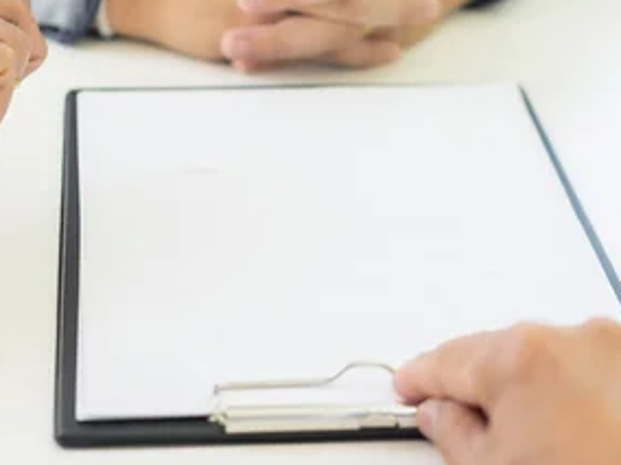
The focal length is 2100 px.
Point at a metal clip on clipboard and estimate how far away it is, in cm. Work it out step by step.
Pixel: (305, 411)
Edge pixels: (211, 413), (414, 409)
Apparent span = √((414 − 211)² + (413 − 409)²) = 203 px
Real span ≈ 8.3 cm
Depth = focal length × real span / apparent span = 2100 × 8.3 / 203 = 85.9 cm
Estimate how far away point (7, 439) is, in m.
0.85
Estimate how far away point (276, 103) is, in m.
1.07
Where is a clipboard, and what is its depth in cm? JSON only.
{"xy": [243, 396], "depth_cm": 86.2}
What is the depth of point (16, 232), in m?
0.96
